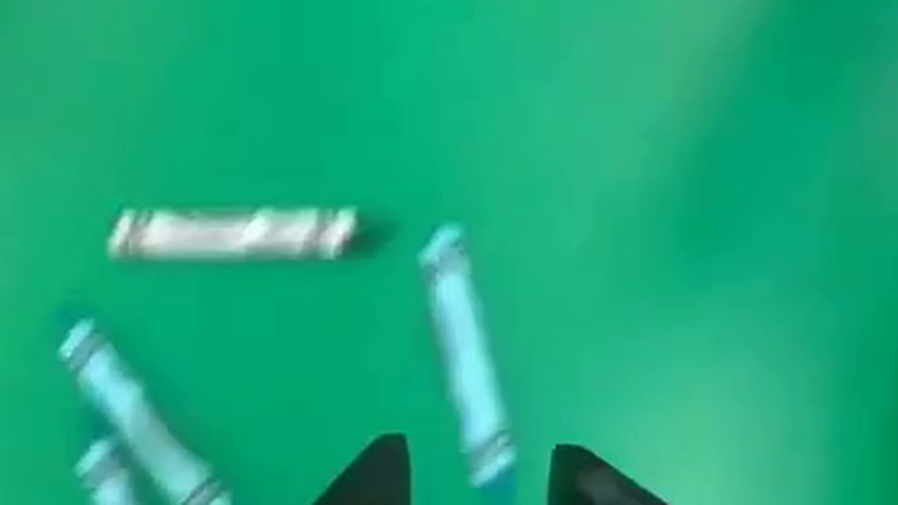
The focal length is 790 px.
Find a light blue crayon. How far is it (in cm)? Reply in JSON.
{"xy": [464, 360], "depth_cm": 24.9}
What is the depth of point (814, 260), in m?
0.253
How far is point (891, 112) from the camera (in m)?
0.263
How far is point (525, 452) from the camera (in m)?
0.245
